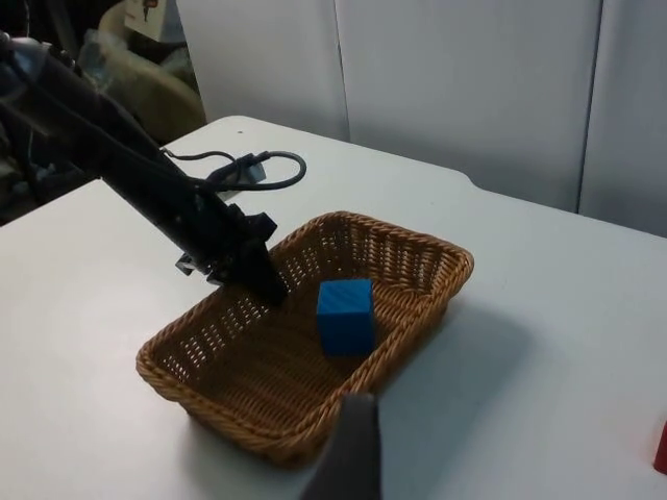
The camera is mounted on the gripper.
Q: Please tell me the depth of the blue cube located at 344,314 as seen from the camera.
A: ~22.9in
Q: Looking at this photo, what's the depth of the surface at 619,50?
A: ~28.4in
Q: How far does the camera sit from the surface at 93,254?
A: ~32.6in
Q: Assess if the surface at 286,402 is at a larger distance from the camera than the surface at 285,81. Answer yes or no.
A: no
Q: How much distance separates the camera from the surface at 76,356?
A: ~26.2in
Q: Give me the depth of the surface at 591,211.
A: ~33.6in
Q: If I'm looking through this camera, how far away is the surface at 59,358?
A: ~26.2in
Q: What is the direct line distance between the blue cube located at 344,314 and the surface at 285,81?
A: ~26.7in
